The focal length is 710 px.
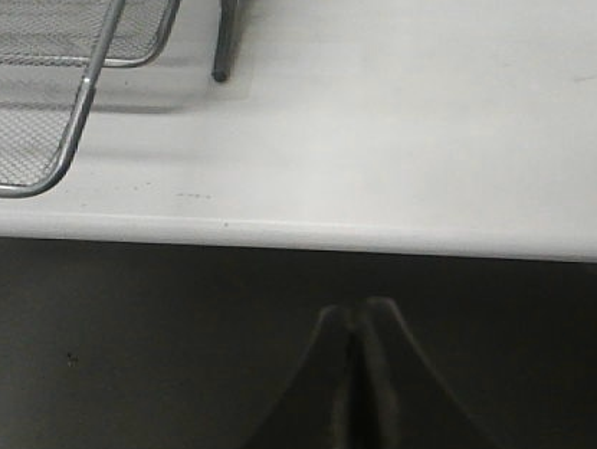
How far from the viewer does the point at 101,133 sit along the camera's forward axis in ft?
1.541

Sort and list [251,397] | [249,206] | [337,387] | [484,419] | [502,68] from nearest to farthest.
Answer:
[337,387] → [249,206] → [502,68] → [484,419] → [251,397]

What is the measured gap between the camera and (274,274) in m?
1.104

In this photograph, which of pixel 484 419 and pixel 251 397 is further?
pixel 251 397

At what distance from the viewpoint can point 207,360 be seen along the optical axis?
1175 mm

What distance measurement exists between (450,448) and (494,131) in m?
0.389

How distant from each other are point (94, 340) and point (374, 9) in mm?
885

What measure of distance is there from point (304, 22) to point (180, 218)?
173mm

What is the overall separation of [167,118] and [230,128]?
0.143 feet

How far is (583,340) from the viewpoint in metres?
1.083

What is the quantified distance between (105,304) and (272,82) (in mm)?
856

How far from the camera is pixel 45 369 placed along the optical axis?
1.210m

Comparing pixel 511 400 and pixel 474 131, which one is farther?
pixel 511 400

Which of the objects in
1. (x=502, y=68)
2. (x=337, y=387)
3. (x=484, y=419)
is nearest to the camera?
(x=337, y=387)

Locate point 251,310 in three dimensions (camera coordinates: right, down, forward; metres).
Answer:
(-0.077, 0.140, 1.192)

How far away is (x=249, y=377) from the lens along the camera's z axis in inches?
45.41

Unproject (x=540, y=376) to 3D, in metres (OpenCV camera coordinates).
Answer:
(0.365, 0.228, 1.072)

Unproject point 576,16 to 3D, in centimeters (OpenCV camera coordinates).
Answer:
(19.5, -14.6, 47.9)

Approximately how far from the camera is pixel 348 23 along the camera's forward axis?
496 millimetres

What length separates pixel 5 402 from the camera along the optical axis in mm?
1195

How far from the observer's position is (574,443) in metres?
1.027

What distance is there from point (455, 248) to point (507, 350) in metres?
0.745

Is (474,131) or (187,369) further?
(187,369)
